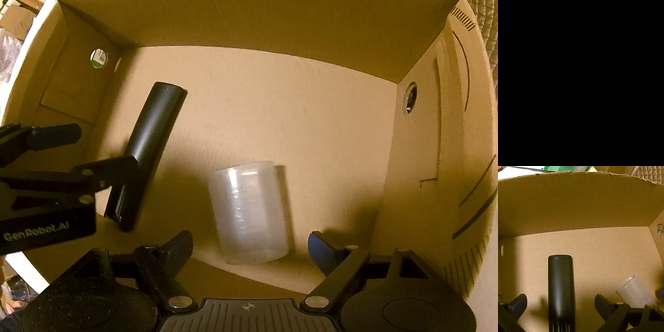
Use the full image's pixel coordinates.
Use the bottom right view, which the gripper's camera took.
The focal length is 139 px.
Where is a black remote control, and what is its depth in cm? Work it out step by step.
Location: (560, 285)
Edge pixels: (547, 294), (574, 294)
Apparent size = 574 - 547 = 27 px
Actual size ≈ 4.0 cm
Distance = focal length * actual size / apparent size = 139 * 4.0 / 27 = 20.6 cm
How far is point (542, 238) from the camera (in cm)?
24.3
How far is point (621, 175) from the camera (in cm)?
14.1
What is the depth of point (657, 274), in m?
0.23
